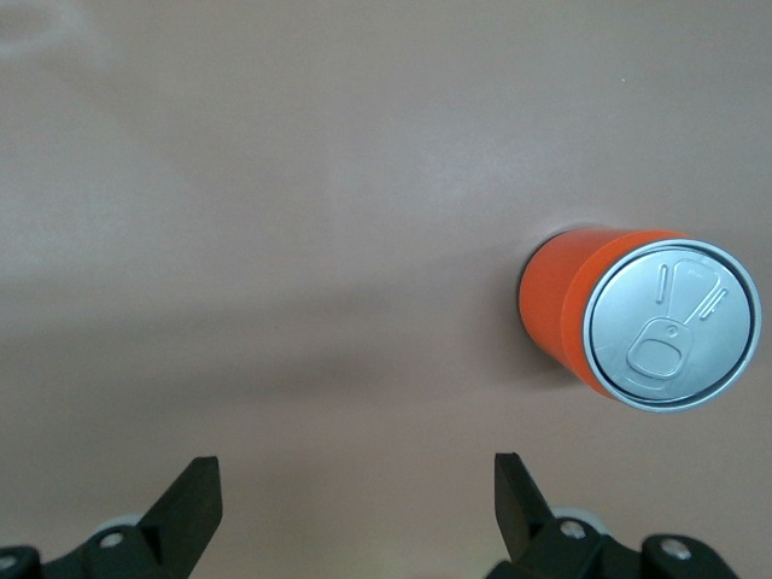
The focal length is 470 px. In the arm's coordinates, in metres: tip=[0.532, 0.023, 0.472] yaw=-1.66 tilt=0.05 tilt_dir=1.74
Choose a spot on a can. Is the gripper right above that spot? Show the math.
Can: at (649, 313)
Going straight down, the gripper lands at: (393, 289)
Error right in the image ≈ 0.245 m
Error up in the image ≈ 0.002 m
Image right, in the arm's axes = (cos(yaw), sin(yaw)) = (cos(-1.66), sin(-1.66)) = (-0.089, -0.996)
Image up, in the arm's axes = (-sin(yaw), cos(yaw)) = (0.996, -0.089)
Move = error right × image right + error up × image up = 0.245 × (-0.089, -0.996) + 0.002 × (0.996, -0.089) = (-0.020, -0.244) m
Goal = tip + move = (0.532, 0.023) + (-0.020, -0.244) = (0.512, -0.221) m
Length of the move = √((-0.020)² + (-0.244)²) = 0.245 m
Lined up (within 0.02 m)? 0.245 ≥ 0.02, so no
